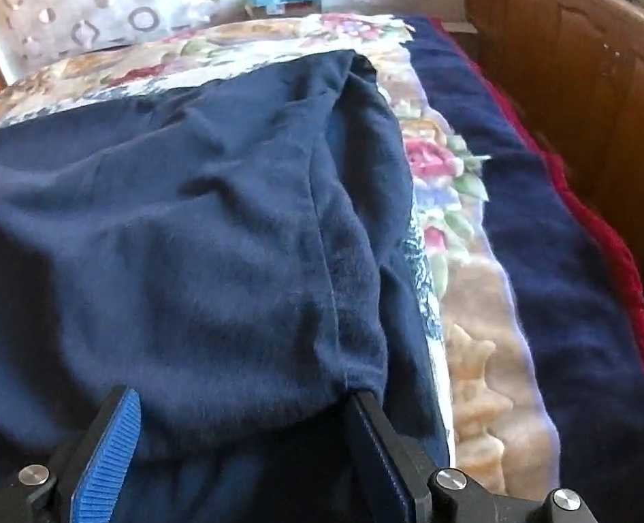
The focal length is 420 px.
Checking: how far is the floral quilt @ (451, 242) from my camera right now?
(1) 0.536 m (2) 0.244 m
(1) 0.536 m
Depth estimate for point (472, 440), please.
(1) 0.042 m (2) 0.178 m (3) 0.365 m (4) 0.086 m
(3) 0.365 m
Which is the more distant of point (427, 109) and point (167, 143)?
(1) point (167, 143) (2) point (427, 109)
(2) point (427, 109)
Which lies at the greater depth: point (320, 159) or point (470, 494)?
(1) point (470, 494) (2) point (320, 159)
(2) point (320, 159)
